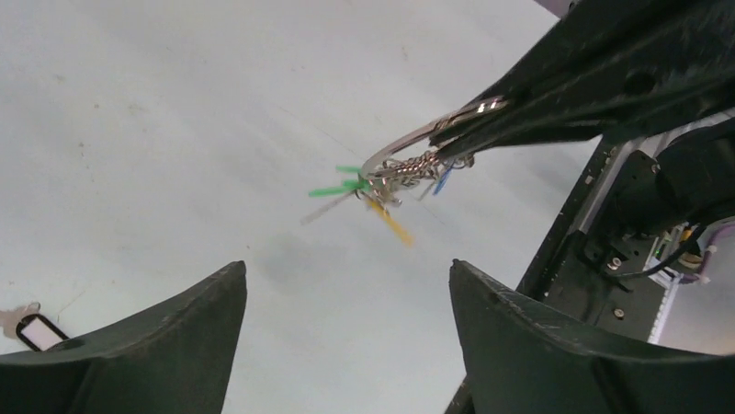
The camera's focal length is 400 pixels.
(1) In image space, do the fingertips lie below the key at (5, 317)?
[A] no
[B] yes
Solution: A
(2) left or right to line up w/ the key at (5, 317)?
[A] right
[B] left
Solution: B
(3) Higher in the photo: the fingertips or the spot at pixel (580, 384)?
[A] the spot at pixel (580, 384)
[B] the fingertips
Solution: B
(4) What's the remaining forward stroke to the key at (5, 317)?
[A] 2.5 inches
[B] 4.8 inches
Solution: A
